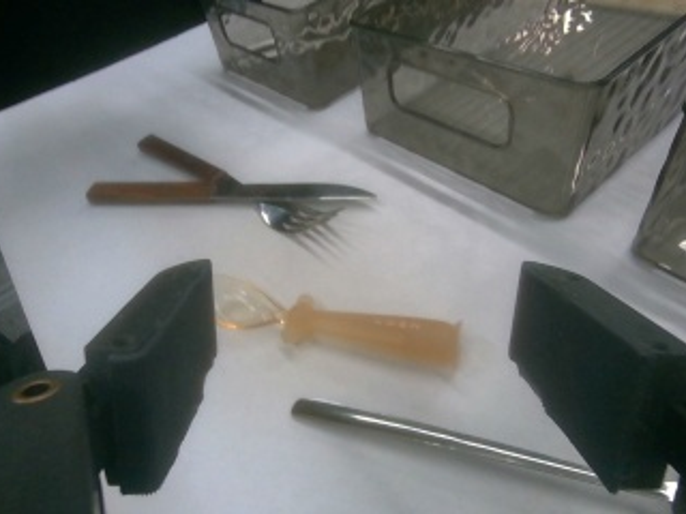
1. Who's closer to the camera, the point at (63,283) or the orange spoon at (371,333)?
orange spoon at (371,333)
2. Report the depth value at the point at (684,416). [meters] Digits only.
0.068
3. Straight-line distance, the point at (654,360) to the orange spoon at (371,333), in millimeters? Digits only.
144
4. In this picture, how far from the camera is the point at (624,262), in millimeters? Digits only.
225
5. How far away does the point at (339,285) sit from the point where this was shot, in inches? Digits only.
9.4
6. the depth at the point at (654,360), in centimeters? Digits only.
6.7
